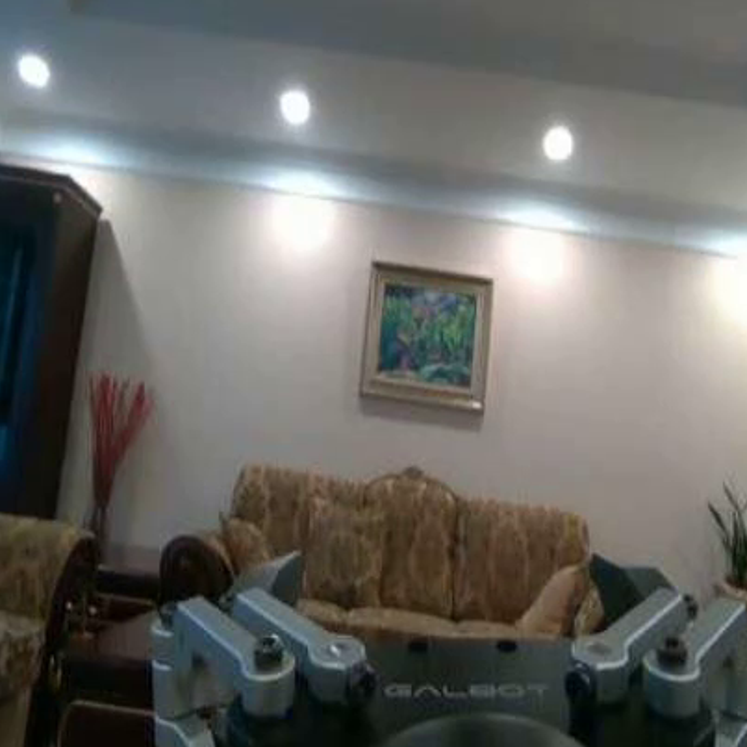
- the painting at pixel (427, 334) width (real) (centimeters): 77
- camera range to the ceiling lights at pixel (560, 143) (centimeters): 350
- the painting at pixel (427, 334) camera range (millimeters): 3826
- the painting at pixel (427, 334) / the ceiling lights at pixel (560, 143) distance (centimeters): 117
